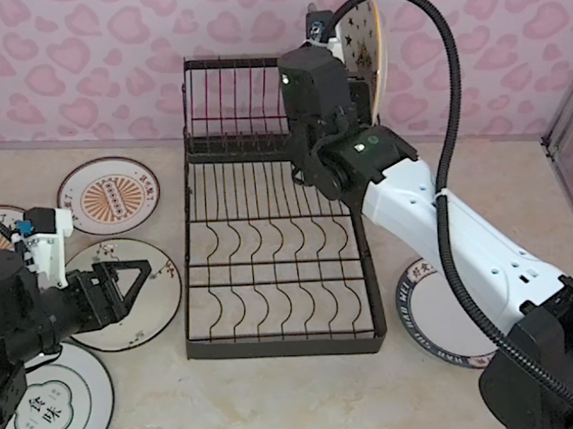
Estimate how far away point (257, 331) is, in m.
0.957
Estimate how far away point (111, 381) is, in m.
0.915
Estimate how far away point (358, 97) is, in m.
0.757
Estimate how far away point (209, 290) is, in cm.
100.0
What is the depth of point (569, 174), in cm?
123.9
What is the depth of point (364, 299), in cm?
99.0
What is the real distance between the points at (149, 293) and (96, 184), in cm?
24.8
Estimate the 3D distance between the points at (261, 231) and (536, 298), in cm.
58.8
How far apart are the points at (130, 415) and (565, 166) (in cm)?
94.1
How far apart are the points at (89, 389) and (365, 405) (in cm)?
38.9
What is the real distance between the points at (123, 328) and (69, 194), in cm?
28.4
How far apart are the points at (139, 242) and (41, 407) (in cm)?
30.0
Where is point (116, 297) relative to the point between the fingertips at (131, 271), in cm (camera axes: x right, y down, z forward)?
-0.6, 1.8, -8.9
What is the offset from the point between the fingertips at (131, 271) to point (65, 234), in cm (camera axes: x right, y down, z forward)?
-6.6, -4.8, -6.4
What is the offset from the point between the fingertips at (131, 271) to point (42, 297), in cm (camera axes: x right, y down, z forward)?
-8.3, 1.7, -9.7
